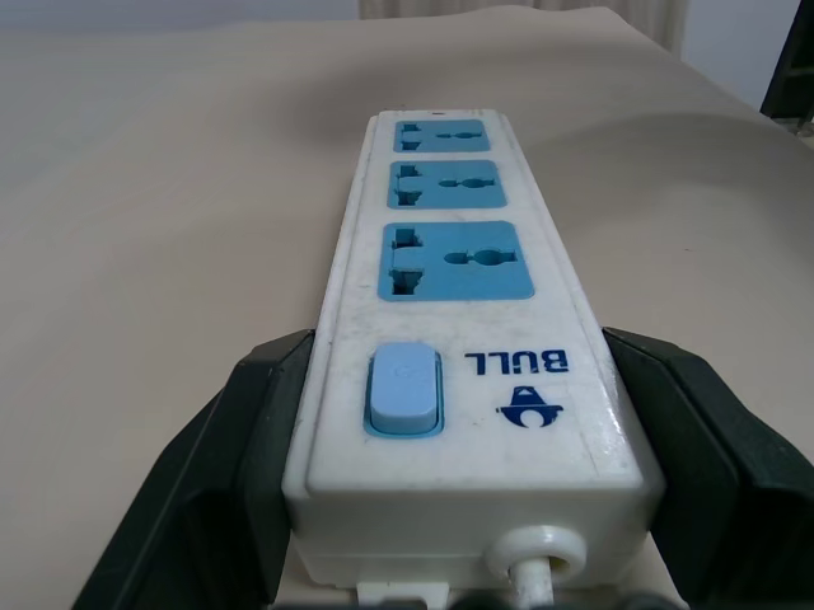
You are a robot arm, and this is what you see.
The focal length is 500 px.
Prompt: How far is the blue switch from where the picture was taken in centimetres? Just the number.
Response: 8.0

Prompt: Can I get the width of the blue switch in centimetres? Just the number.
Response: 1.2

